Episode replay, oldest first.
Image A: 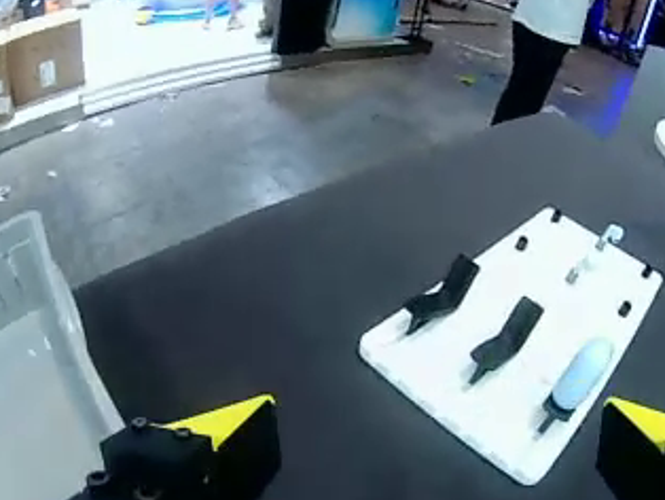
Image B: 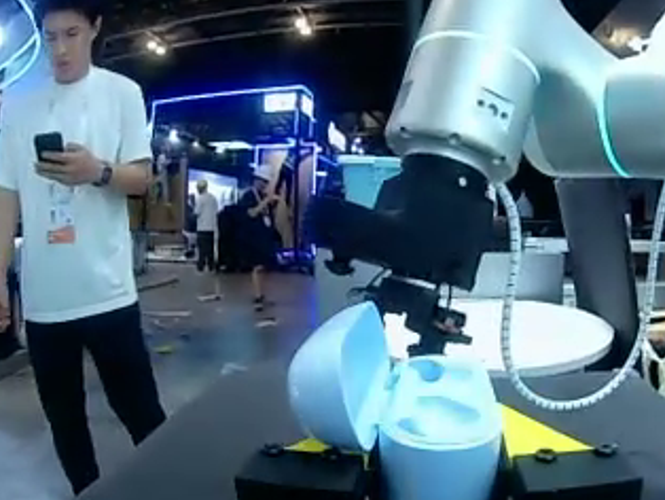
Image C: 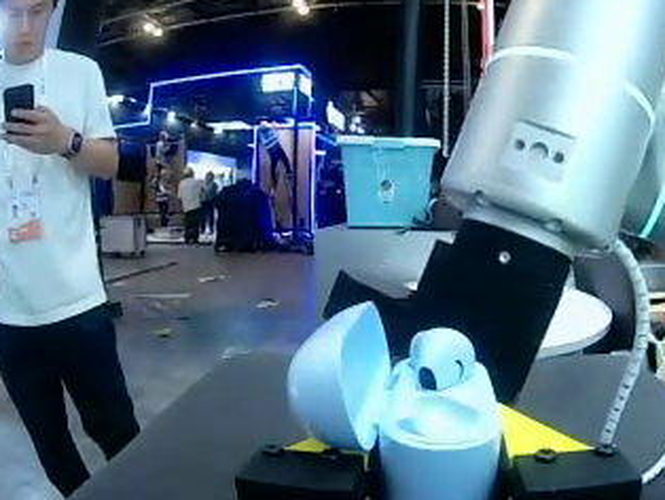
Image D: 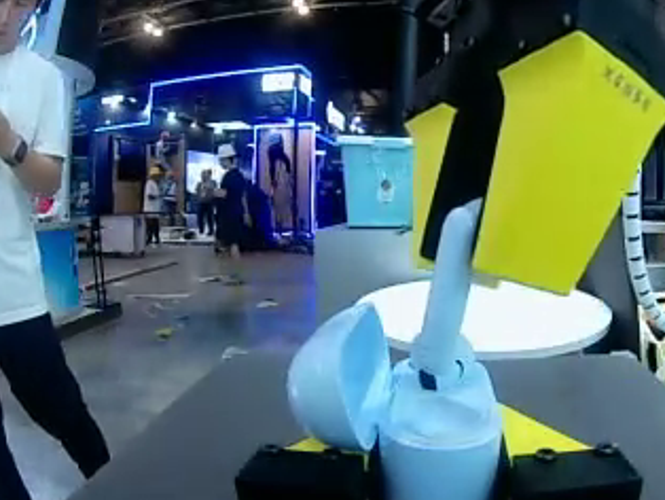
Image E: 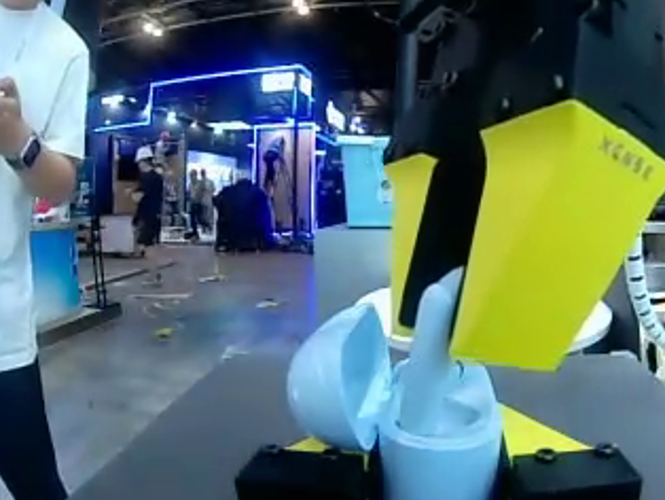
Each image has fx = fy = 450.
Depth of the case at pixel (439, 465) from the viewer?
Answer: Looks like 7.4 cm.
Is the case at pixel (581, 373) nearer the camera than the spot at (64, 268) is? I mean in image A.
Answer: Yes
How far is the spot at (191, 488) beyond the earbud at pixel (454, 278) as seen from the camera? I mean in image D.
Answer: 29.3 cm behind.
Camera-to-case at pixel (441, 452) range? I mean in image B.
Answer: About 7.9 cm from the camera.
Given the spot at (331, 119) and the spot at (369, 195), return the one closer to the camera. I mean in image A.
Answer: That's the spot at (369, 195).
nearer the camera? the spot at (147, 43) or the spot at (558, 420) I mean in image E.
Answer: The spot at (558, 420) sits closer.
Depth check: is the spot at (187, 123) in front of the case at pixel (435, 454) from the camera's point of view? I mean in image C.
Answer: No
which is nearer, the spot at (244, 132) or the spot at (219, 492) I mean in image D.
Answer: The nearer one is the spot at (219, 492).
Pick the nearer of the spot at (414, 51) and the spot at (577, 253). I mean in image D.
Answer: The nearer one is the spot at (577, 253).
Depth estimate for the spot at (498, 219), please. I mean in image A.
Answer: The camera is 45.0 cm from the spot at (498, 219).
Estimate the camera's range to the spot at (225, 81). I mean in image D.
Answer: About 636.5 cm from the camera.
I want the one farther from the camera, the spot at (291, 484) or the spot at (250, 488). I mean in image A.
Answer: The spot at (291, 484) is further.
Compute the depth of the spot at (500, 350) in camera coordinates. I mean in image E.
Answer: Approximately 6.2 cm.
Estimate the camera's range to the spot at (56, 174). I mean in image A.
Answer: About 184.9 cm.
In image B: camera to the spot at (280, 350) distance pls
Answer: The depth is 305.8 cm.
